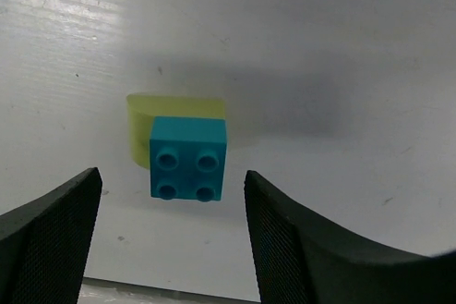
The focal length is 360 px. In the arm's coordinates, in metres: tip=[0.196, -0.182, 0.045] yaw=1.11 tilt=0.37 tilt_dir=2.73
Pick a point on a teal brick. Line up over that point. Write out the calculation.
Teal brick: at (186, 158)
Spot straight below the gripper: (170, 175)
Gap right in the image ≈ 0.007 m
Gap up in the image ≈ 0.009 m
Image right, in the arm's axes = (cos(yaw), sin(yaw)) = (cos(1.11), sin(1.11)) = (0.445, 0.896)
Image up, in the arm's axes = (-sin(yaw), cos(yaw)) = (-0.896, 0.445)
Move = gap right × image right + gap up × image up = 0.007 × (0.445, 0.896) + 0.009 × (-0.896, 0.445) = (-0.005, 0.010) m
New position = tip + move = (0.196, -0.182) + (-0.005, 0.010) = (0.191, -0.172) m
Distance to move = √((-0.005)² + 0.010²) = 0.011 m
Lined up to begin with (within 0.02 m)? 0.011 < 0.02, so yes
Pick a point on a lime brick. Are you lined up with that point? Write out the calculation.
Lime brick: at (168, 114)
Spot straight below the gripper: (170, 175)
Gap right in the image ≈ -0.003 m
Gap up in the image ≈ 0.017 m
Image right, in the arm's axes = (cos(yaw), sin(yaw)) = (cos(1.11), sin(1.11)) = (0.445, 0.896)
Image up, in the arm's axes = (-sin(yaw), cos(yaw)) = (-0.896, 0.445)
Move = gap right × image right + gap up × image up = -0.003 × (0.445, 0.896) + 0.017 × (-0.896, 0.445) = (-0.017, 0.005) m
New position = tip + move = (0.196, -0.182) + (-0.017, 0.005) = (0.179, -0.177) m
Distance to move = √((-0.017)² + 0.005²) = 0.018 m
Lined up (within 0.02 m)? 0.018 < 0.02, so yes
